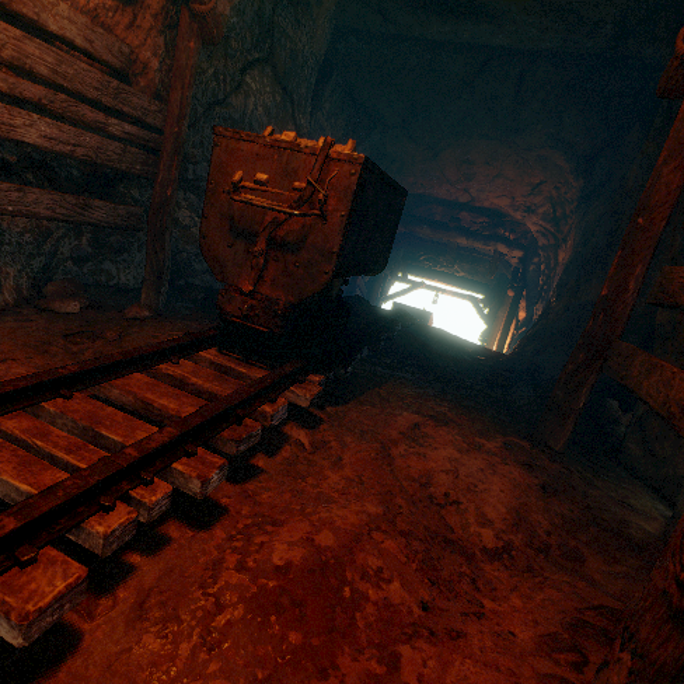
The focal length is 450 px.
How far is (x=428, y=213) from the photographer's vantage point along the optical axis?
13337mm

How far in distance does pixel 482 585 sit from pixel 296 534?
89 centimetres

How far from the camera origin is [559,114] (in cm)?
818

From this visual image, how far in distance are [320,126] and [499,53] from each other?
3.25 m

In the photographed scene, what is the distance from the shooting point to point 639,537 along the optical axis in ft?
9.00

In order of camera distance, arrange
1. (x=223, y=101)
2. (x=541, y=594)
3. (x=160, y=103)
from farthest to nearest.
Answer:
1. (x=223, y=101)
2. (x=160, y=103)
3. (x=541, y=594)

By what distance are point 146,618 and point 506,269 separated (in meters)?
14.1

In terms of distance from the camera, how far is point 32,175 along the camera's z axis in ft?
12.8

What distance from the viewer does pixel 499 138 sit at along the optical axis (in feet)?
30.6

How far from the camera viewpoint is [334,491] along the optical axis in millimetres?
2397

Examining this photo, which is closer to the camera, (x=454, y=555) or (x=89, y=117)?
(x=454, y=555)

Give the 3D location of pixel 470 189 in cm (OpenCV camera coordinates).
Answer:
(304, -363, 1141)

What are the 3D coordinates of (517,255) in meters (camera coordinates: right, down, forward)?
(4.42, -2.15, 12.04)

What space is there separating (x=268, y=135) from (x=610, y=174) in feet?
23.7

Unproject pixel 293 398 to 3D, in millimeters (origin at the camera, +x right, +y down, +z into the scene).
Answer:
(-326, 379, 2905)

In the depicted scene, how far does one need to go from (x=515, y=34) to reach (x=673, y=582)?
7675 mm

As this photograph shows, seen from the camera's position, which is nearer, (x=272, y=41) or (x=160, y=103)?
(x=160, y=103)

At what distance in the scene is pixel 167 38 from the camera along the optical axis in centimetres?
452

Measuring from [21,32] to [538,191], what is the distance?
9.80m

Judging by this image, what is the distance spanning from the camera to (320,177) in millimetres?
2716

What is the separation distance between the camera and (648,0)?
5618mm

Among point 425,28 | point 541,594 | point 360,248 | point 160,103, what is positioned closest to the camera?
point 541,594

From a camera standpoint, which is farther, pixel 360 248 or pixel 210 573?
pixel 360 248
